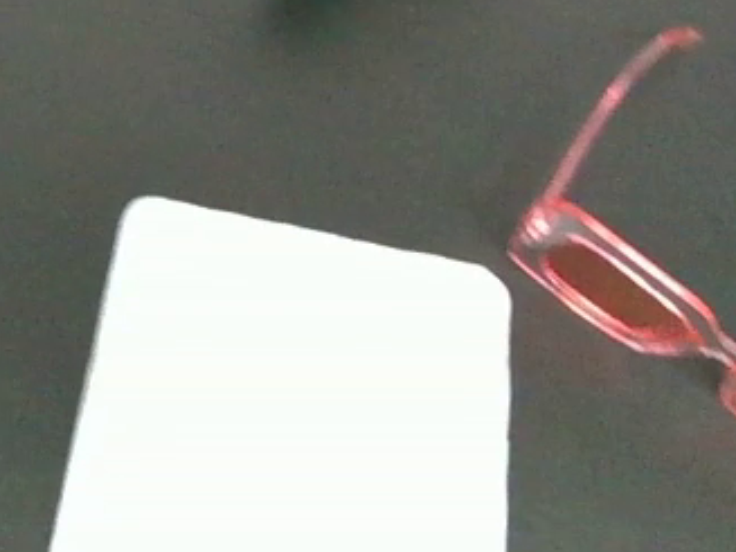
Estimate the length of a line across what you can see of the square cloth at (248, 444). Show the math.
Real span: about 13.5 cm
Edge pixels: (82, 410), (505, 498)
Apparent span = sqrt((505 - 82)^2 + (498 - 410)^2) = 432 px
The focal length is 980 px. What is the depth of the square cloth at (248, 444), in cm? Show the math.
Depth = focal length * real span / apparent span = 980 * 13.5 / 432 = 30.6 cm
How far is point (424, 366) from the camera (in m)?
0.323
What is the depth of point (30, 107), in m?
0.345
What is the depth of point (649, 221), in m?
0.365
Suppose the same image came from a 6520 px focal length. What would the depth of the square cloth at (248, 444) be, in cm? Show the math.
Depth = focal length * real span / apparent span = 6520 * 13.5 / 432 = 203.8 cm
